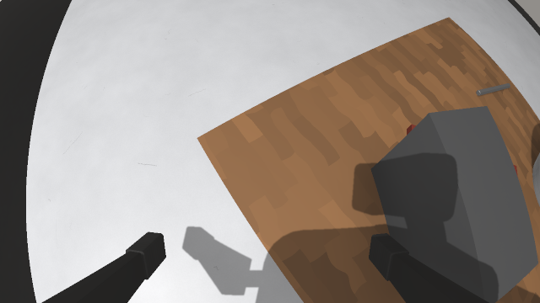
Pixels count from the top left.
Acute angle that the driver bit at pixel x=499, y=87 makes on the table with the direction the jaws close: 17°
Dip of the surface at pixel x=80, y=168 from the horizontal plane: 0°
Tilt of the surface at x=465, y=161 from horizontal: 0°
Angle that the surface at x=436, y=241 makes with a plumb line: 0°
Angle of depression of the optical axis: 66°
